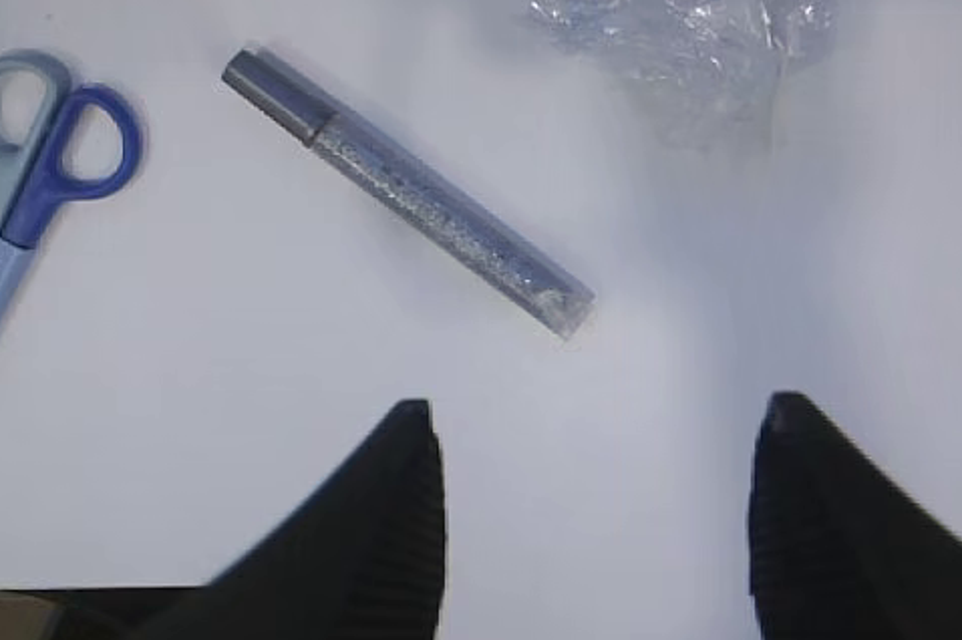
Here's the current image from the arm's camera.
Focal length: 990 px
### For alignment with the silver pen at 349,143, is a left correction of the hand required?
Yes.

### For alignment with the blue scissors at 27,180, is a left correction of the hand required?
Yes.

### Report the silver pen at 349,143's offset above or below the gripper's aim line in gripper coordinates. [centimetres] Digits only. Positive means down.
2.9

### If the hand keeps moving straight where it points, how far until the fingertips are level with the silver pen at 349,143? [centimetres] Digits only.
18.1

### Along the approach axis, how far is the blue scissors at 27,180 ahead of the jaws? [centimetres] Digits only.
18.8

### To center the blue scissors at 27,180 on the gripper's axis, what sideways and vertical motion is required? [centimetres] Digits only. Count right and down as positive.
-16.9, 4.2

